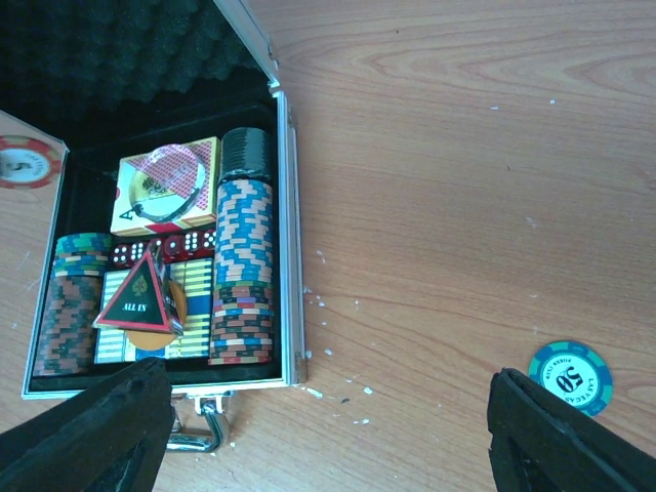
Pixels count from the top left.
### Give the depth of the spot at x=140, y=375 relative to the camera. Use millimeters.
79 mm

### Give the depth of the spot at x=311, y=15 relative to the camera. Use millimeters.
350 mm

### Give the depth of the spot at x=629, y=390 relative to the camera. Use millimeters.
207 mm

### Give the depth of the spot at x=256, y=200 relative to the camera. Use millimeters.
265 mm

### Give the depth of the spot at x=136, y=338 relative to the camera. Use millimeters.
268 mm

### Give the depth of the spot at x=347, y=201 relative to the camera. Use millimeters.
288 mm

